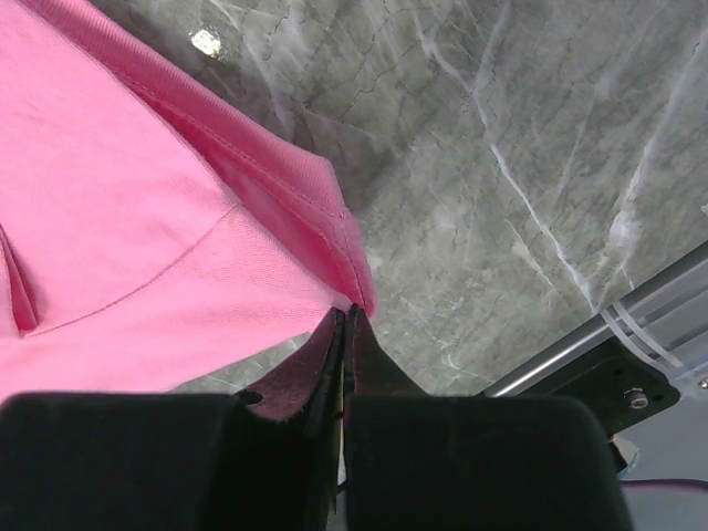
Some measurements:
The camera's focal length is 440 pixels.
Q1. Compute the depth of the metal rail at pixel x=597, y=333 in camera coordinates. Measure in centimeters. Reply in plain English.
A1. Around 23.0cm.

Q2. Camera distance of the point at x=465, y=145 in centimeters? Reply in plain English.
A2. Estimated at 16.6cm.

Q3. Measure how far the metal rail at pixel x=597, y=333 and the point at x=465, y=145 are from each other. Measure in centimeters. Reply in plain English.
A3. About 13.5cm.

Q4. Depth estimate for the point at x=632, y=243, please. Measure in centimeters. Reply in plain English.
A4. I'd say 19.5cm.

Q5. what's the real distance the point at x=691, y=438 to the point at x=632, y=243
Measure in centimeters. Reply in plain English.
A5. Best guess: 19.2cm.

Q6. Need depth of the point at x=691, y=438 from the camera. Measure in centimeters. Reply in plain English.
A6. Depth: 29.3cm.

